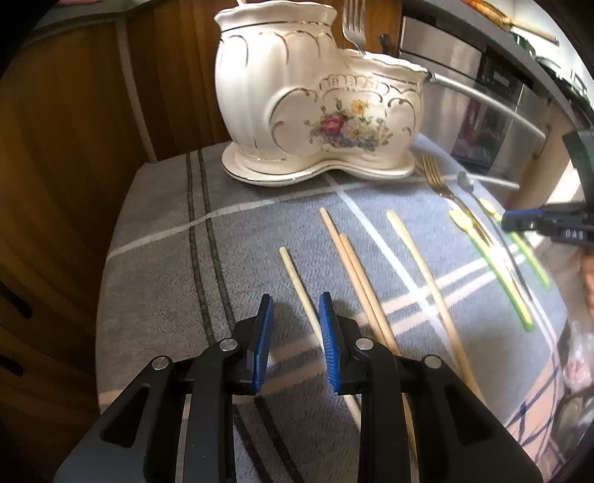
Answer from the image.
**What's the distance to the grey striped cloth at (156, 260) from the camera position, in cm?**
about 14.4 cm

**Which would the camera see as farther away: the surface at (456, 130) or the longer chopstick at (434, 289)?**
the surface at (456, 130)

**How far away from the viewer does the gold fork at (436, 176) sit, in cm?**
about 22.1 cm

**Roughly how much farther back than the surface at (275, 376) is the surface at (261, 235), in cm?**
about 5.8 cm

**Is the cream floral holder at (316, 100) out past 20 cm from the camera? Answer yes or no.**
no

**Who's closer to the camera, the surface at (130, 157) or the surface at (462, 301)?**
the surface at (462, 301)

